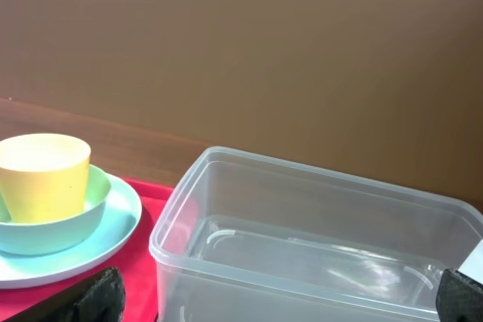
Pushing the yellow cup from its right side in the image, would it travel toward the edge or the middle of the photo?
The edge.
Moving the yellow cup which way, left or right, would make it more off-centre in the picture?
Left.
